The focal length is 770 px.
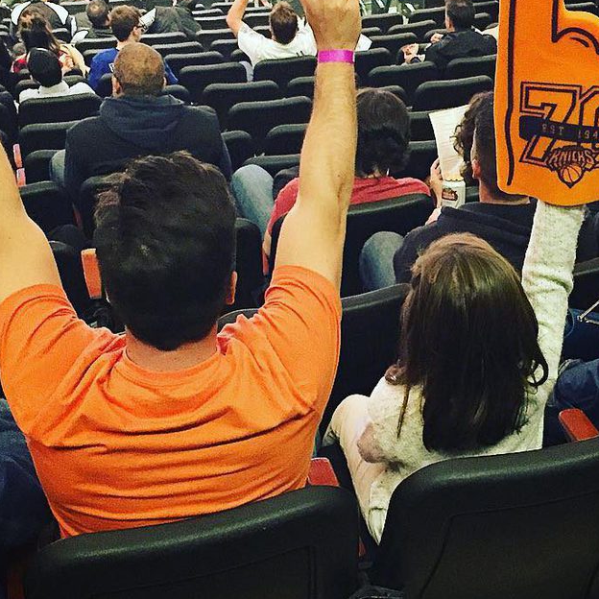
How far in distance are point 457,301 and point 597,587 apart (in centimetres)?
62

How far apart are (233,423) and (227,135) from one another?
8.31ft

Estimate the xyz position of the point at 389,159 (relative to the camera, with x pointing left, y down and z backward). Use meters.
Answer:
(-0.31, -0.48, -2.61)

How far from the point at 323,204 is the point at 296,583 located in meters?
0.57

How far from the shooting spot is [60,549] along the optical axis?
3.36ft

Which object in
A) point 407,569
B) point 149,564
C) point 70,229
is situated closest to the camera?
point 149,564

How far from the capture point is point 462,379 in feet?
4.28

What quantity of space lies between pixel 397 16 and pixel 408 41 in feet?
5.15

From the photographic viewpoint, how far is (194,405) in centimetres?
109

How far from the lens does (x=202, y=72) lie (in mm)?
4521

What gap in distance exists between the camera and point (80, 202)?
300 centimetres

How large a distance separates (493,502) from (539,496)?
7 cm

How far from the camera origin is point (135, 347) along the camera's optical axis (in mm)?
1139

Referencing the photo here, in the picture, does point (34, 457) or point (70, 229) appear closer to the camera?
point (34, 457)

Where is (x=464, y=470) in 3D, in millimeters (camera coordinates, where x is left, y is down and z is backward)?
(-238, 247, -1118)

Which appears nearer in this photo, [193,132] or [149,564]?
[149,564]

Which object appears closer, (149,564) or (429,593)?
(149,564)

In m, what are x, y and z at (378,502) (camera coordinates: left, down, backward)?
(-0.15, 0.38, -1.49)

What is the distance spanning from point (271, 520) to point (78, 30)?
7862 millimetres

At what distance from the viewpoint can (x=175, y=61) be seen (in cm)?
487

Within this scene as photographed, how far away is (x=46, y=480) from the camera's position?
1158 millimetres

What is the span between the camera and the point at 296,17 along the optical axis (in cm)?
473

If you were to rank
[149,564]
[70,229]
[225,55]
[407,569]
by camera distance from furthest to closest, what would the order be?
[225,55] → [70,229] → [407,569] → [149,564]
